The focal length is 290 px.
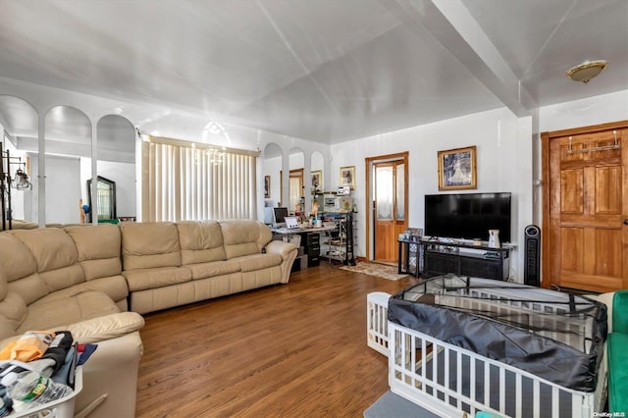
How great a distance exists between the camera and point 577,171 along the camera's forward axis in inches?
151

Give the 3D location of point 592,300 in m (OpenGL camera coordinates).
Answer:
(1.75, -0.58, -1.79)

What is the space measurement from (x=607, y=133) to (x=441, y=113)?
6.54 feet

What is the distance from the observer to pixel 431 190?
495 centimetres

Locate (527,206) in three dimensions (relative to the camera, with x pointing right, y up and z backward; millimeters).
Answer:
(2957, 34, -3953)

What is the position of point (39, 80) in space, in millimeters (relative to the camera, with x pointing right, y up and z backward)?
(-3089, 1442, -3213)

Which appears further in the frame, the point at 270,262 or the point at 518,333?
the point at 270,262

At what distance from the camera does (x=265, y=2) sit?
6.37ft

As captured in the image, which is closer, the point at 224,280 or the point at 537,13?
the point at 537,13

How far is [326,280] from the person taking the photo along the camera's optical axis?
14.8 feet

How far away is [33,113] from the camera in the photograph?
3930mm

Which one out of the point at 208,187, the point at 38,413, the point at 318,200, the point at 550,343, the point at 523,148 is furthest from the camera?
the point at 318,200

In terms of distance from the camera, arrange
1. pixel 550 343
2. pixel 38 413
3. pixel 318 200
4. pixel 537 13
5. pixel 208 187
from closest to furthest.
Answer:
pixel 38 413, pixel 550 343, pixel 537 13, pixel 208 187, pixel 318 200

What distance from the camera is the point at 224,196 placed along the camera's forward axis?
493cm

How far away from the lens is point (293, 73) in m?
3.00

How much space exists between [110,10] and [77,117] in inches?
119

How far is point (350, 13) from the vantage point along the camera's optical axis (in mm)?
2057

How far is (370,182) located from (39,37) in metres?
5.08

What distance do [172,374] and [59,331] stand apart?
954mm

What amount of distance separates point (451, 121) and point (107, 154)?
22.4 ft

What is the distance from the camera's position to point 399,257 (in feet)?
16.4

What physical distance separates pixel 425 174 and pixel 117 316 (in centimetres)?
479

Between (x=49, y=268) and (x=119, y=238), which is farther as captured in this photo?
(x=119, y=238)
